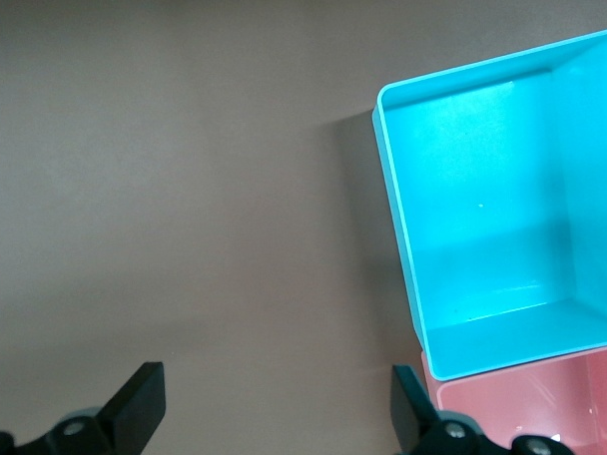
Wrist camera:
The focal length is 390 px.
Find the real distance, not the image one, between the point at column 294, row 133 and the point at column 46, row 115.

Just about 307 millimeters.

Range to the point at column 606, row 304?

Around 453 millimeters.

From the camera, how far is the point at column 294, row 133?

Somewhere near 477 millimeters.

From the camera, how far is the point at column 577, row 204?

About 467 millimeters from the camera.

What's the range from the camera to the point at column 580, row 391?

About 528 millimeters from the camera.

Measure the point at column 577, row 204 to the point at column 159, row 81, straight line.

About 532 millimeters.

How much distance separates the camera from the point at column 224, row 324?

Maybe 521 millimeters.

